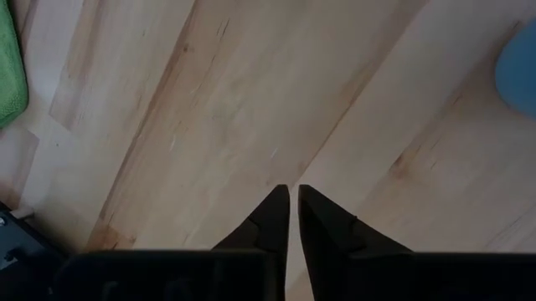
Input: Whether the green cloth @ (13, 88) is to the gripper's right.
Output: no
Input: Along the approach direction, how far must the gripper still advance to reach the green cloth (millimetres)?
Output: around 159 mm
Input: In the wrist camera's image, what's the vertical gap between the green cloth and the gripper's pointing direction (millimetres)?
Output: up: 27 mm
